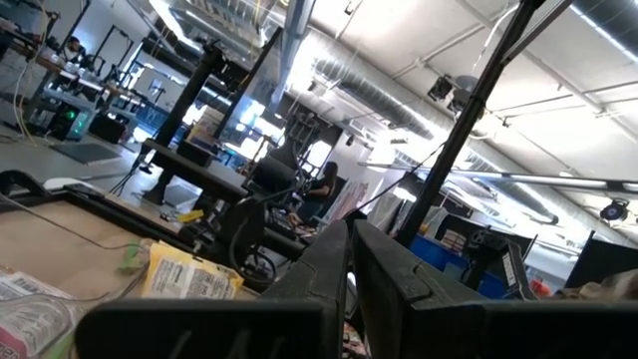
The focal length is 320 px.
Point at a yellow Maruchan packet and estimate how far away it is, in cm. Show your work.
Location: (184, 277)
Opposite edges: (148, 269), (239, 286)
Apparent span = √((239 - 148)² + (286 - 269)²) = 93 px
True span ≈ 10.8 cm
Depth = focal length × true span / apparent span = 320 × 10.8 / 93 = 37.2 cm
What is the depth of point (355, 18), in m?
3.83
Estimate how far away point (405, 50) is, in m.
3.88
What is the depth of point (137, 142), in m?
4.96
